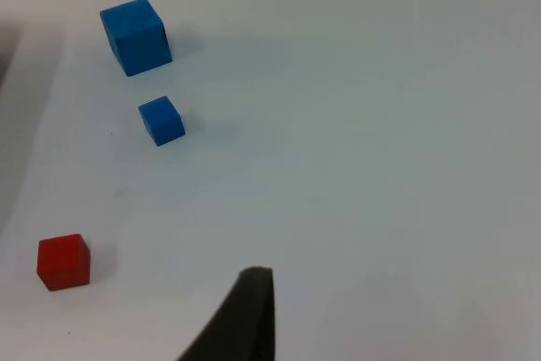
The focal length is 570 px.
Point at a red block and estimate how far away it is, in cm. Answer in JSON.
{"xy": [64, 263], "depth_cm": 41.3}
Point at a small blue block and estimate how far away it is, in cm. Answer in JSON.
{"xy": [163, 121], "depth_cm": 50.7}
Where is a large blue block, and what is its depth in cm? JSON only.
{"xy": [136, 36], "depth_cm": 54.9}
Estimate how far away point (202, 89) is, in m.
0.571
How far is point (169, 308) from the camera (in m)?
0.419
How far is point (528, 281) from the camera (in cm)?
42.9
